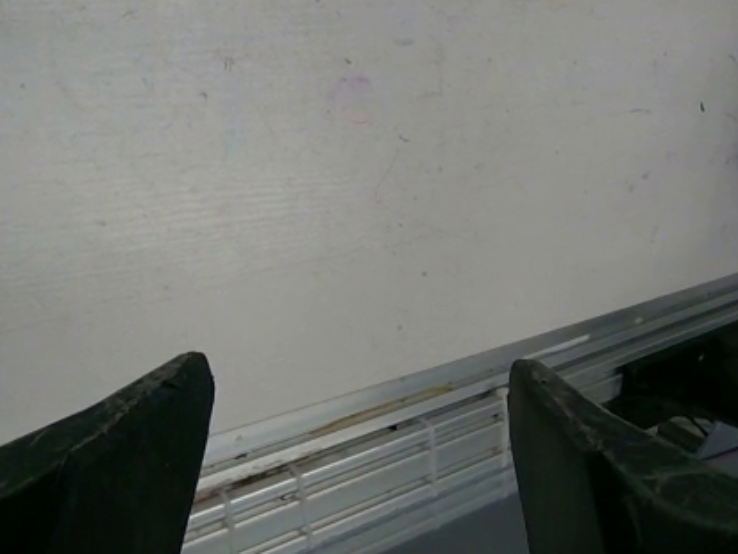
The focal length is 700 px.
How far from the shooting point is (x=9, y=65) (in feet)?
0.990

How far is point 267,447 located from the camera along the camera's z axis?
42.9cm

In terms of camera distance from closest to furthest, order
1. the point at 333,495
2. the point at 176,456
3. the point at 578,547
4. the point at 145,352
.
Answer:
the point at 578,547 → the point at 176,456 → the point at 145,352 → the point at 333,495

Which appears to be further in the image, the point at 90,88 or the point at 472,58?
the point at 472,58

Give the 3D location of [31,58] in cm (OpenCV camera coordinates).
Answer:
(-14.5, -9.4, 30.5)

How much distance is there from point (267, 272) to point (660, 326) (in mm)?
368

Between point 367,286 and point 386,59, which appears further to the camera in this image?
point 367,286

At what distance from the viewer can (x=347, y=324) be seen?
16.87 inches

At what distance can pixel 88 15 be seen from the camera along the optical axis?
1.022ft

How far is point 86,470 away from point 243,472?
351 mm

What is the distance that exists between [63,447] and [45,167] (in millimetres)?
258

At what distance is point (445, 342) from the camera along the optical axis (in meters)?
0.473

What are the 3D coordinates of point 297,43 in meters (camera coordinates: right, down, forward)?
(-0.036, -0.119, 0.363)

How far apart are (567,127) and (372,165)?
0.152 m

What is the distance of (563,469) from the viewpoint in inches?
3.99

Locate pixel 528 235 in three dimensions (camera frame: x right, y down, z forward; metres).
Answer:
(0.110, -0.029, 0.482)

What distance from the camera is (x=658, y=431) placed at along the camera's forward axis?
0.632 m

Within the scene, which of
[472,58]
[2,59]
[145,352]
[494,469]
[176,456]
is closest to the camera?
[176,456]

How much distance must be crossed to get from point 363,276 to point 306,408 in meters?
0.089

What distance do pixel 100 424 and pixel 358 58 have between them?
1.023ft

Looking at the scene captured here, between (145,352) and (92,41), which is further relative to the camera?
(145,352)

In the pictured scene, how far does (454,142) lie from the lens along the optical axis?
42.9cm

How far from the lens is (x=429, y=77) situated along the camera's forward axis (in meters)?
0.407
